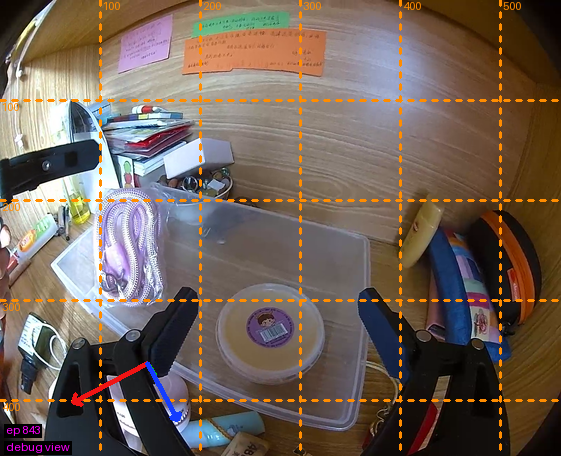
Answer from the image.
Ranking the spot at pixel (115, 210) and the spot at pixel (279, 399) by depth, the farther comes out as the spot at pixel (115, 210).
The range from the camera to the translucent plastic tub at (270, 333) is 12.3cm.
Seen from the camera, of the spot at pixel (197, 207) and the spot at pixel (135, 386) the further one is the spot at pixel (197, 207).
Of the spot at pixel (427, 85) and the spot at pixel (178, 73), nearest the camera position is the spot at pixel (427, 85).
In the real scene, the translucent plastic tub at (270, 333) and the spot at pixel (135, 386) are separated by 9.0cm, point to point.
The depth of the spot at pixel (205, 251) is 25.7cm.
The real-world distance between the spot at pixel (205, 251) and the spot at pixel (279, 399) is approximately 18.6cm.
